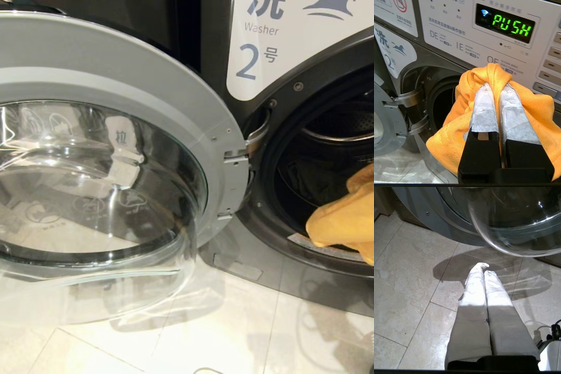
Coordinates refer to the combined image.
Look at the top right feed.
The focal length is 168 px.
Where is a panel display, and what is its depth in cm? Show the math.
Pixel: (512, 24)
Endpoints: (499, 33), (506, 12)
Apparent size = √((506 − 499)² + (33 − 12)²) = 22 px
Physical size ≈ 2.3 cm
Distance from the camera = focal length × physical size ÷ apparent size = 168 × 2.3 ÷ 22 = 17.6 cm
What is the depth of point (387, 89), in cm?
45.2
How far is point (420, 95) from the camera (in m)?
0.505
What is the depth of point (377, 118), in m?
0.502
